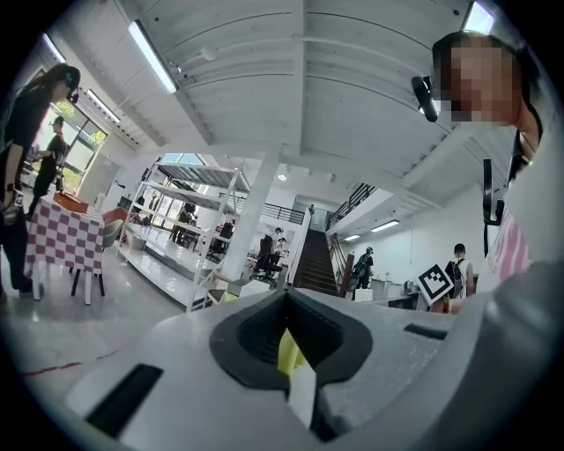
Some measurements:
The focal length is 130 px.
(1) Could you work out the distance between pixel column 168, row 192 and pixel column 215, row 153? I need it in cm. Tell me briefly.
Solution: 127cm or so.
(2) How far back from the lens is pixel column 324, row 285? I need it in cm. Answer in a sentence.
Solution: Pixel column 324, row 285 sits about 361cm away.
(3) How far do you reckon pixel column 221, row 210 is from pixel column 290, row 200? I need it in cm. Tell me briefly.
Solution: Just about 562cm.
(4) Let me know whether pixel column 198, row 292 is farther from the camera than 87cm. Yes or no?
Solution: Yes.
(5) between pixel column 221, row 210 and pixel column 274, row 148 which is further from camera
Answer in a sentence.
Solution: It would be pixel column 274, row 148.
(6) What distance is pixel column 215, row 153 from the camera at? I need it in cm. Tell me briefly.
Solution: Approximately 248cm.
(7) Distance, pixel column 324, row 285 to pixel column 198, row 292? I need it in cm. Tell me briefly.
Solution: Approximately 325cm.
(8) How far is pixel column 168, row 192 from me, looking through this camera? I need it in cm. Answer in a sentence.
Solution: It's 183cm away.
